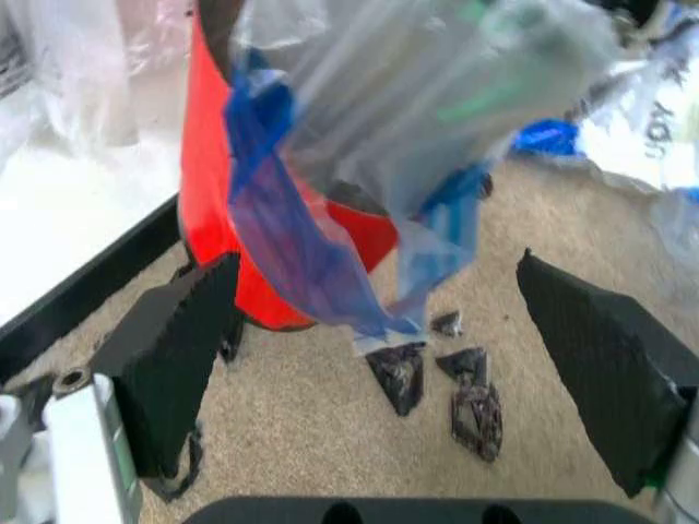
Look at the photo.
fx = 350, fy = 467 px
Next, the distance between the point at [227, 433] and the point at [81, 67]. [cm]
I'd say 27.8 cm.
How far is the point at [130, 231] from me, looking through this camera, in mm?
435 mm, roughly.
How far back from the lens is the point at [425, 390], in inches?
Roughly 16.2 in.
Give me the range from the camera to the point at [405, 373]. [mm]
Maybe 413 mm.
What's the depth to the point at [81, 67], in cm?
Maybe 26.1 cm.
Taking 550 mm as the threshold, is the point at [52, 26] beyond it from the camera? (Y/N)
N.
